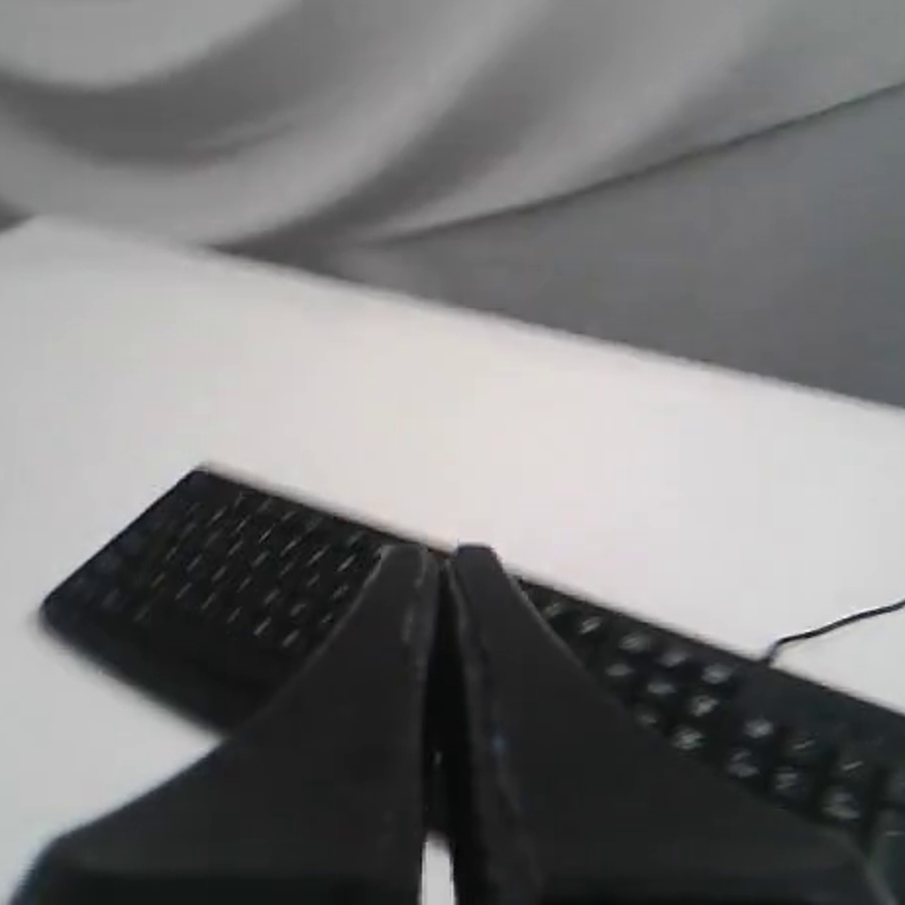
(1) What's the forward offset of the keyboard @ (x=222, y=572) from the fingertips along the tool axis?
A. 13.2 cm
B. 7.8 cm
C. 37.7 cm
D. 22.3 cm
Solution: C.
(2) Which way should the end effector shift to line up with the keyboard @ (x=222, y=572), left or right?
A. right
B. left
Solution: B.
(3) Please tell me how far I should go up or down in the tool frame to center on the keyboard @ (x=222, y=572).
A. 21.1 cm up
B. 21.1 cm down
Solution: B.
